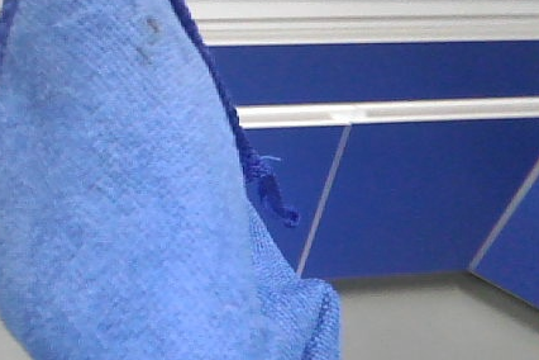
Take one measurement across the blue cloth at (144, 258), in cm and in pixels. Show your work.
Physical size ≈ 4.5 cm
Endpoints: (9, 328), (249, 205)
Size in pixels = √((249 − 9)² + (328 − 205)²) = 270 px
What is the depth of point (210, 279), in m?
0.094
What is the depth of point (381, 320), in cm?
135.0
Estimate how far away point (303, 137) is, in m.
1.012
